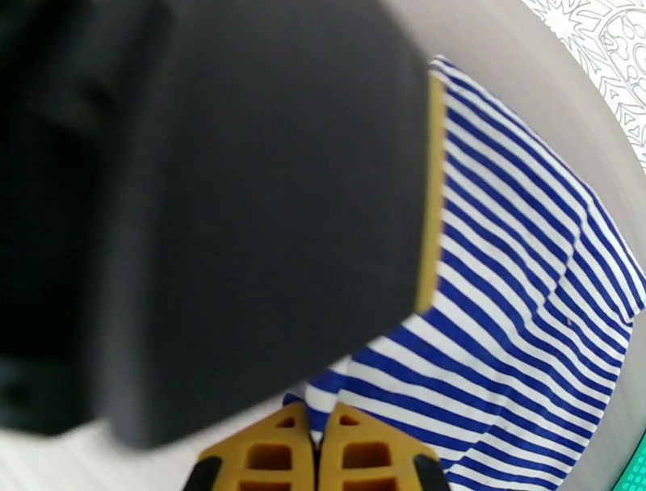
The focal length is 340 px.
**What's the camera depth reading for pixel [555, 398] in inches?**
Roughly 6.2 inches.

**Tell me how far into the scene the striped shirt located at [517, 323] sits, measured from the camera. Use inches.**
6.1 inches, roughly.

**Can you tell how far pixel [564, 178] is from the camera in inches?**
The camera is 6.5 inches from pixel [564, 178].

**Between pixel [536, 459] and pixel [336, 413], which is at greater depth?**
Pixel [536, 459].

